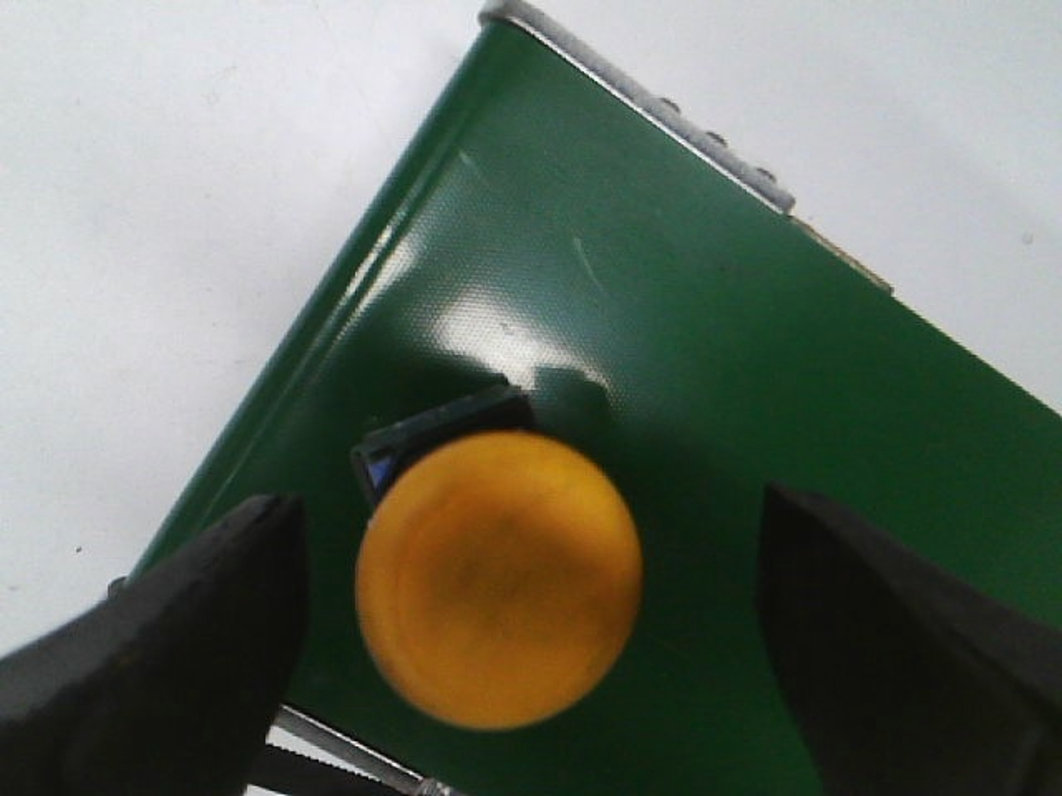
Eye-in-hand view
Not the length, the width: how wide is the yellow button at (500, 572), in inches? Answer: about 1.7 in
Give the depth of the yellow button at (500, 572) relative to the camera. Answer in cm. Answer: about 11.6 cm
